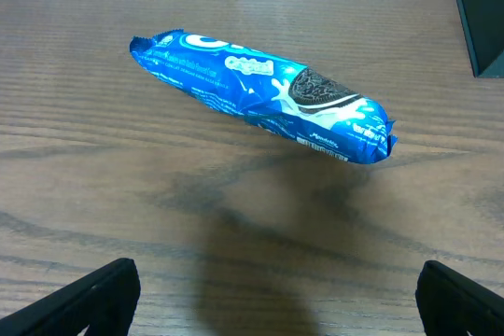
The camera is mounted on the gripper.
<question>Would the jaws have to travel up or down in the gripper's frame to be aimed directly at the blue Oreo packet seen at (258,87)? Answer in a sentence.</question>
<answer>For pointing at the blue Oreo packet seen at (258,87), the required vertical shift in the tool frame is up.</answer>
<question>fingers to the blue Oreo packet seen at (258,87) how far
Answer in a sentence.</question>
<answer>The straight-line distance between the gripper tips and the blue Oreo packet seen at (258,87) is 5.1 inches.</answer>
